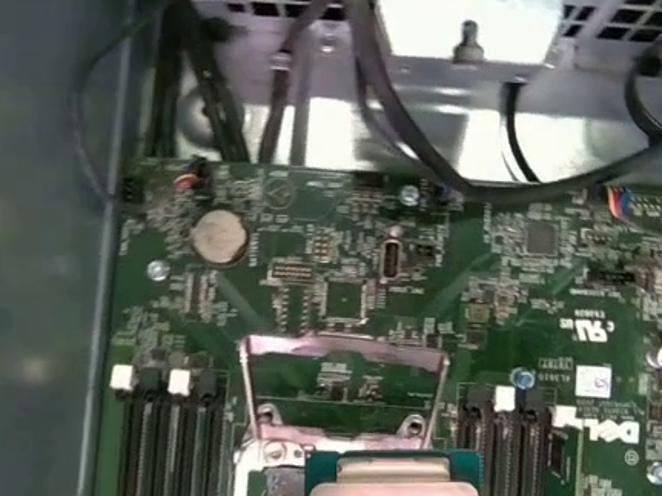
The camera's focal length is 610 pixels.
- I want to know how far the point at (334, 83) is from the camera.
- About 25.9 centimeters.
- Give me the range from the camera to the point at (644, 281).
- About 22.7 centimeters.
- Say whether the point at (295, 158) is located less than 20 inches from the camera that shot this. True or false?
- True.
